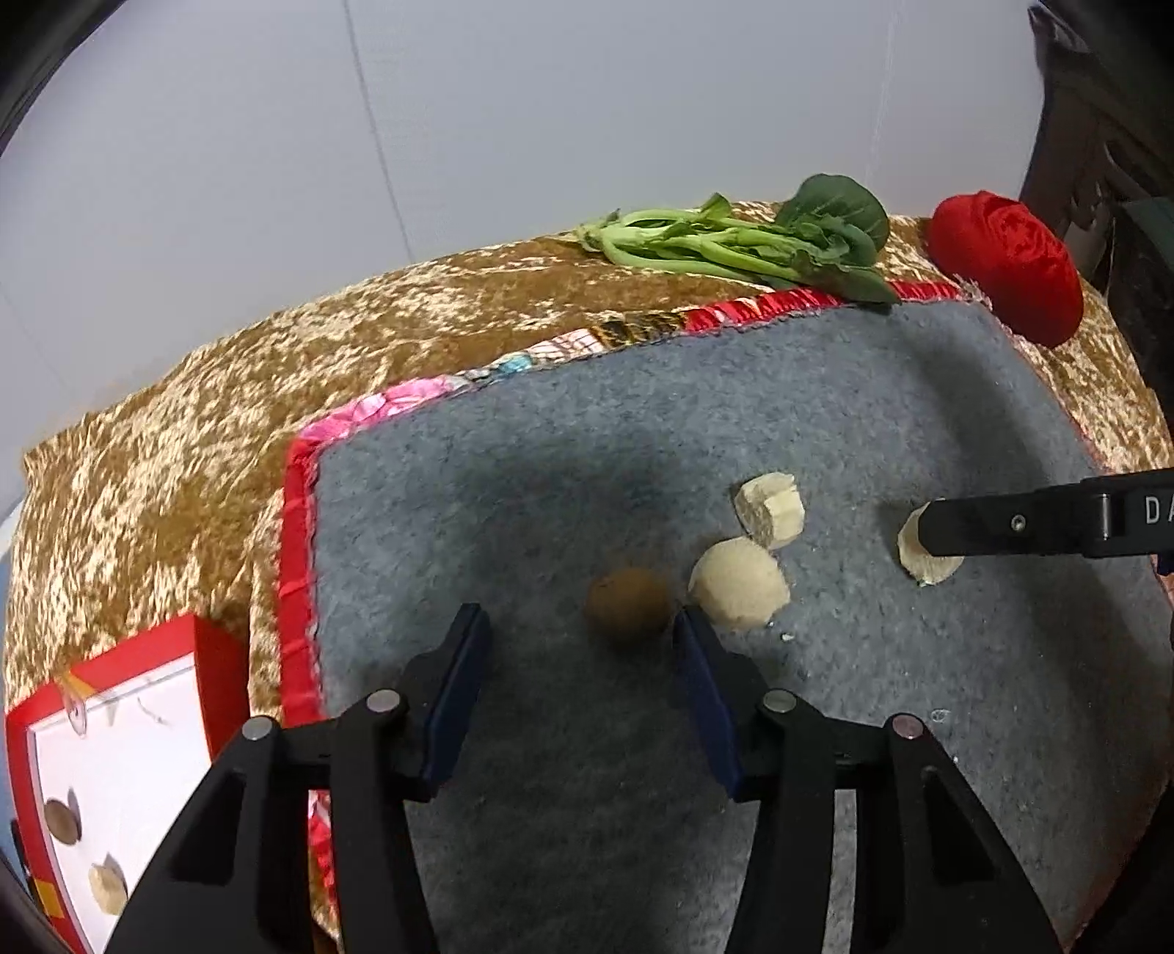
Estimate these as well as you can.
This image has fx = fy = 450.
The physical width of the brown ball @ (629,604) comes out to 2.3 centimeters.
The greens @ (748,237) and the red tray @ (221,662) differ in depth, and the closer of them is the red tray.
The camera is separated from the brown ball @ (629,604) by 11.2 centimeters.
